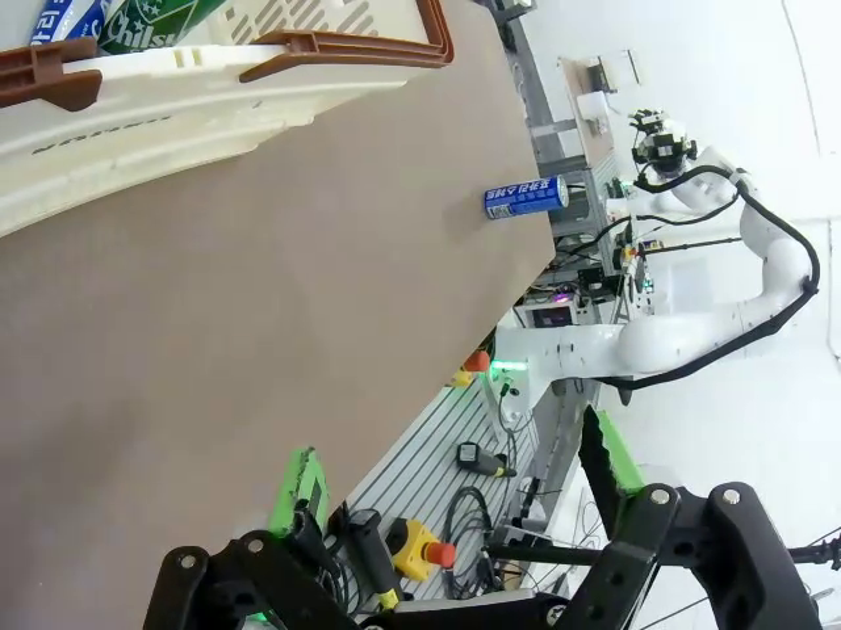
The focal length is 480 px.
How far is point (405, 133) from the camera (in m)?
0.584
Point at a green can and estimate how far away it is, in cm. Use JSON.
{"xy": [151, 20], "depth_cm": 20.9}
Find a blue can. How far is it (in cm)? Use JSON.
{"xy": [66, 20], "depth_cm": 20.0}
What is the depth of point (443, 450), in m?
0.861
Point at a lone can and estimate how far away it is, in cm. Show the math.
Position in the image: (526, 197)
Edge pixels: (484, 204), (566, 191)
Span in the image = √((566 - 484)² + (204 - 191)²) = 83 px
Real span ≈ 13.3 cm
Distance from the camera = focal length × real span / span in the image = 480 × 13.3 / 83 = 76.9 cm
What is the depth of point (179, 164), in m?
0.299
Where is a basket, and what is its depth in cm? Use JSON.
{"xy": [199, 92], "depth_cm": 15.6}
